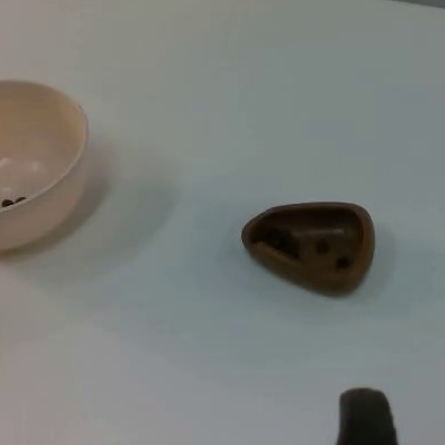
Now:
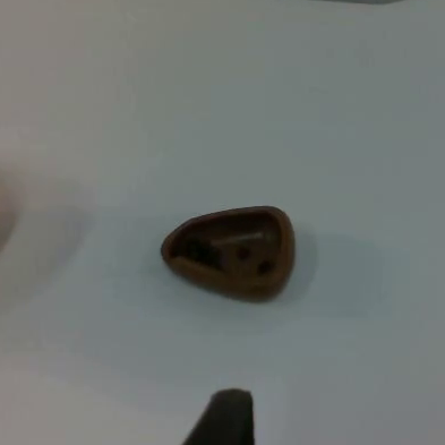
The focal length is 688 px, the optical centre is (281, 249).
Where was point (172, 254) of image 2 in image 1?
[253, 239]
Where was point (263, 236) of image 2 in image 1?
[343, 232]
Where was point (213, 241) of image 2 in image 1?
[294, 231]
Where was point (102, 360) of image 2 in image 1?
[177, 334]
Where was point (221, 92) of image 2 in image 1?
[313, 86]
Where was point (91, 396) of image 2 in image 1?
[163, 367]
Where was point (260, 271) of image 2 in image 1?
[339, 266]
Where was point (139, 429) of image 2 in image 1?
[207, 404]
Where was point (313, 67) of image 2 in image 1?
[406, 70]
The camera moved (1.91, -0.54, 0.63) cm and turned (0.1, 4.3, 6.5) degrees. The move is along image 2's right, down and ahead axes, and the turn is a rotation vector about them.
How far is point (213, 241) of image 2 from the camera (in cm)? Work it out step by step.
Match in image 1: (294, 231)
Lens distortion: small
Corrected for the turn = (294, 231) rotated by (-0.1, -4.3, -6.5) degrees = (240, 234)
Disparity in x = 240 − 213 = 27 px
Pixels from centre = 240 − 281 = -41 px
Depth = (focal length × move right − pixels from centre × move ahead) / disparity = (688 × 1.91 − (-41) × 0.63) / 27 = (1314.08 − (-25.83)) / 27 = 1339.91 / 27 = 49.6 cm
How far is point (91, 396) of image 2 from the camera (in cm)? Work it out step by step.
Match in image 1: (163, 367)
Lens distortion: small
Corrected for the turn = (163, 367) rotated by (-0.1, -4.3, -6.5) degrees = (124, 386)
Disparity in x = 124 − 91 = 33 px
Pixels from centre = 124 − 281 = -157 px
Depth = (focal length × move right − pixels from centre × move ahead) / disparity = (688 × 1.91 − (-157) × 0.63) / 33 = (1314.08 − (-98.91)) / 33 = 1412.99 / 33 = 42.8 cm
